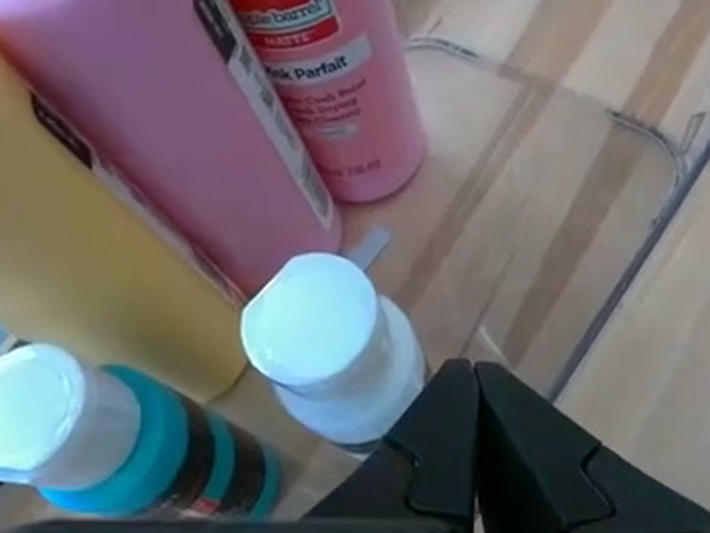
[request] Tell me: pixel column 119, row 139 or pixel column 418, row 163, which is nearer the camera?
A: pixel column 119, row 139
B: pixel column 418, row 163
[reply] A
[request] Pixel column 207, row 387 or pixel column 640, row 383: which one is farther away from the camera?
A: pixel column 640, row 383
B: pixel column 207, row 387
[reply] B
[request] What's the as-the-crow-flies distance from pixel column 418, row 163 to pixel column 318, row 65?
A: 6.4 in
B: 3.0 in
C: 13.6 in
D: 29.2 in
[reply] B
[request] Which object, pixel column 221, row 432 or pixel column 709, row 274, has more distance to the camera?
A: pixel column 221, row 432
B: pixel column 709, row 274
[reply] B
[request] pixel column 318, row 65 further than 15 in from cam
A: Yes
B: No
[reply] B
